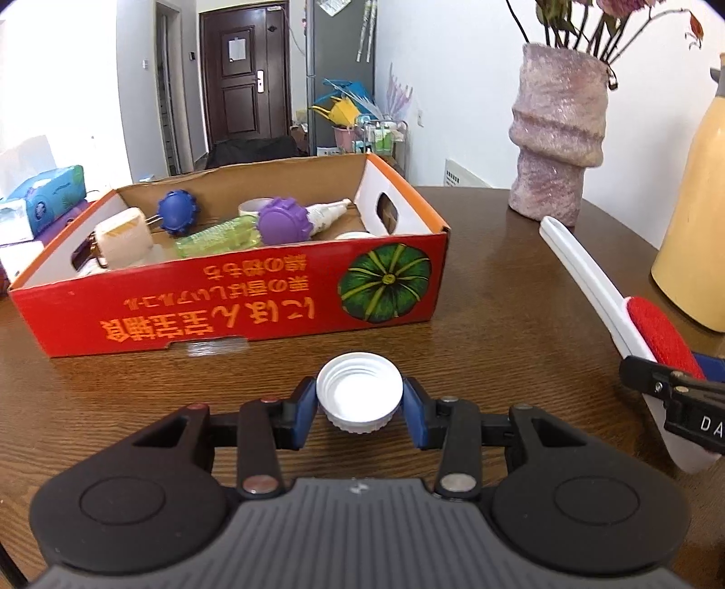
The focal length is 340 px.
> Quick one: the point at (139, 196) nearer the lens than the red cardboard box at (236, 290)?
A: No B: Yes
A
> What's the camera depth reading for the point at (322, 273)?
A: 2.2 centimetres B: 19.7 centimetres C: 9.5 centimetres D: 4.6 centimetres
B
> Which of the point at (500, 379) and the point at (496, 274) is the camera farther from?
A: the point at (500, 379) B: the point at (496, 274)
B
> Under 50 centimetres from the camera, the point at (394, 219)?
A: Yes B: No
A
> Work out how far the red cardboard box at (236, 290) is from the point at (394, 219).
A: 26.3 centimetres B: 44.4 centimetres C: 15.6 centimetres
C
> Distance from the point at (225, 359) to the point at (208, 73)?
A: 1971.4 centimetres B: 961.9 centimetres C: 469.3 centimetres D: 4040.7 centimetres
C
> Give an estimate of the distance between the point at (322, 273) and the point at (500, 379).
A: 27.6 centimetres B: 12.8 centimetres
B
